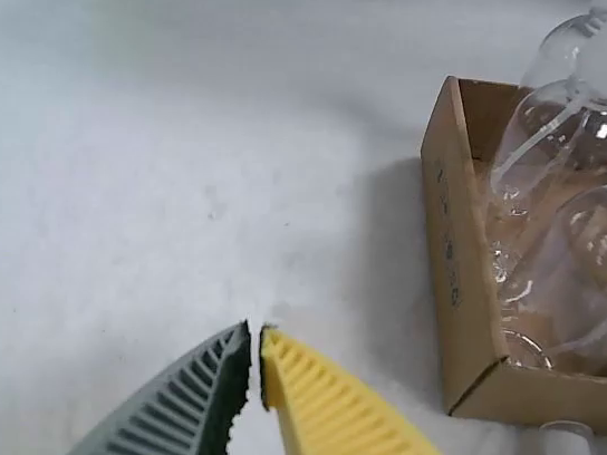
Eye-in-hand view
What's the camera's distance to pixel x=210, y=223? 26.6 centimetres
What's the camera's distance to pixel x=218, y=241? 25.9 centimetres
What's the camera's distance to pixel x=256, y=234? 26.1 centimetres
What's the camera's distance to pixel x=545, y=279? 23.8 centimetres
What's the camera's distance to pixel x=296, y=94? 34.2 centimetres
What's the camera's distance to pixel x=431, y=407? 21.8 centimetres
